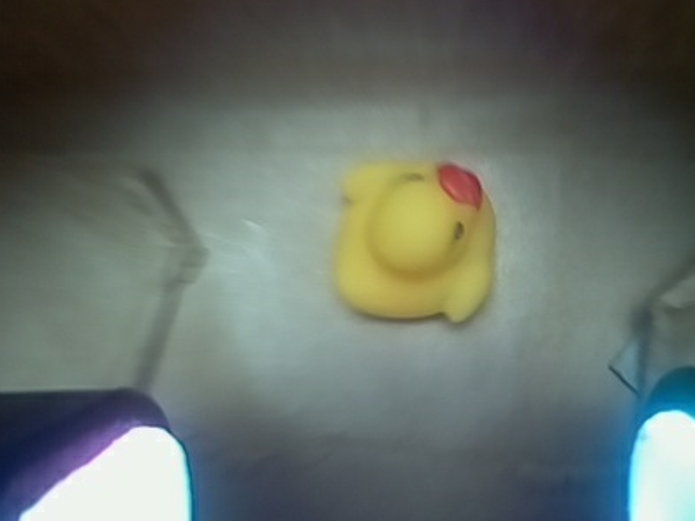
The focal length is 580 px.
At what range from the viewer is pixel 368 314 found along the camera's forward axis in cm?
12.1

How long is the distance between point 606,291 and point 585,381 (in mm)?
19

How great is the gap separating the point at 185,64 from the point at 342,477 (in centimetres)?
9.0

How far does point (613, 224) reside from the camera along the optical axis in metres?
0.118

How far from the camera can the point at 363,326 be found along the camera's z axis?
0.397 feet

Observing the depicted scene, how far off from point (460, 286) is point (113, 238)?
7.5 centimetres

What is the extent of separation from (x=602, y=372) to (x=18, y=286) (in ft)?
0.412

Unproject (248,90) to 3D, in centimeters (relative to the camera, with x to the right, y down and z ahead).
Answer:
(-2.2, -3.7, 12.5)

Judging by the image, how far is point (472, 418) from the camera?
0.116 meters

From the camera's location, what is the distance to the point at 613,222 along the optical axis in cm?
11.8

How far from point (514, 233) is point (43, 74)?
0.338ft

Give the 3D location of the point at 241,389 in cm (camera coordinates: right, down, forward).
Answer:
(-2.2, 2.7, 12.2)

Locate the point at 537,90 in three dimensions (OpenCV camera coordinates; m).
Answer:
(0.040, -0.036, 0.118)

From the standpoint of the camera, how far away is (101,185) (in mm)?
130

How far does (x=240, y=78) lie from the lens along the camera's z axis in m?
0.122

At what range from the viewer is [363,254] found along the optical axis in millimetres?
114

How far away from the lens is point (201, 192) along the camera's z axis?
0.420 ft

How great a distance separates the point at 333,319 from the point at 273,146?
40 mm
